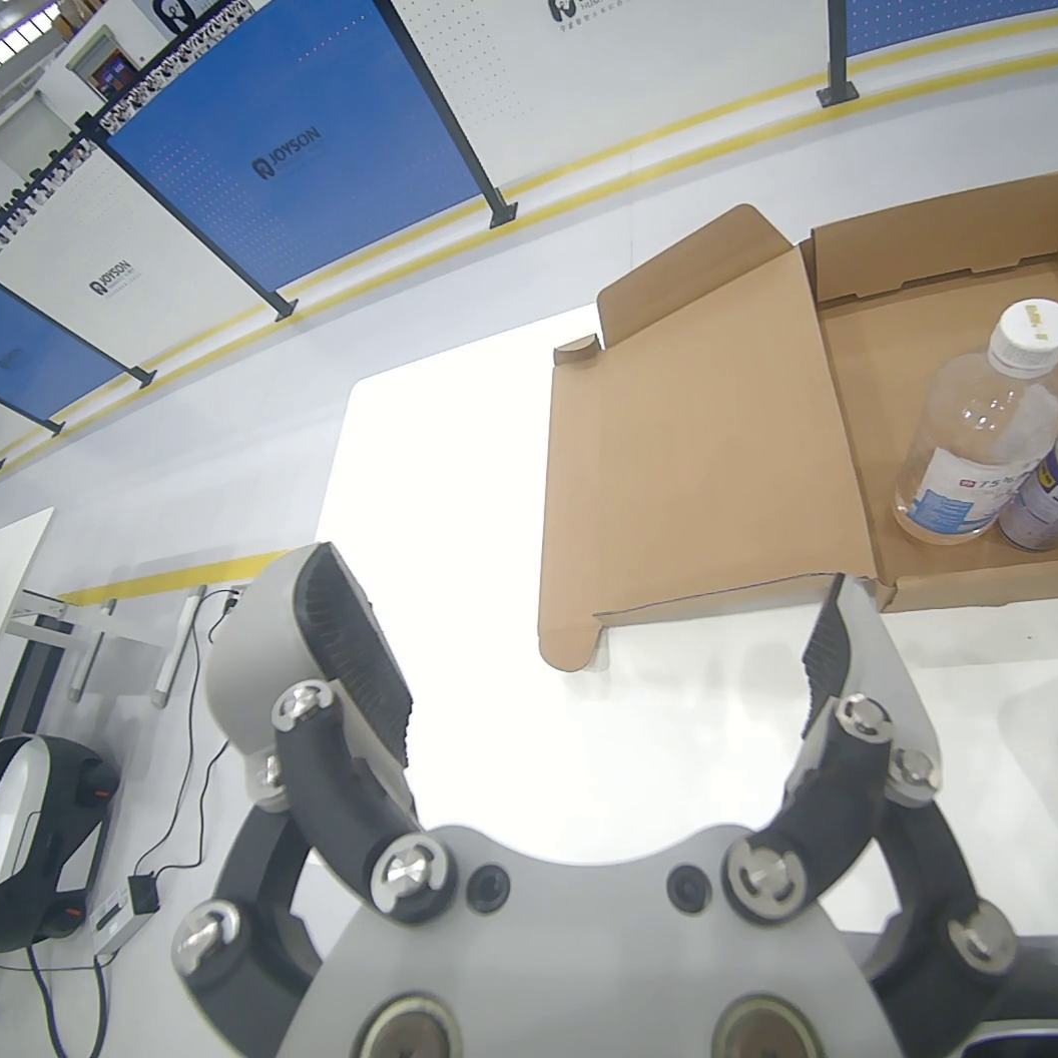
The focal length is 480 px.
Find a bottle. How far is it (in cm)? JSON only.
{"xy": [996, 406], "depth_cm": 22.4}
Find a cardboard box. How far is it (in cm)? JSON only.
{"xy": [729, 450], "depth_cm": 38.1}
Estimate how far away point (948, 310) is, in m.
0.398
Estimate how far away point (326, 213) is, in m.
2.291
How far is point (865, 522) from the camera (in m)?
0.304
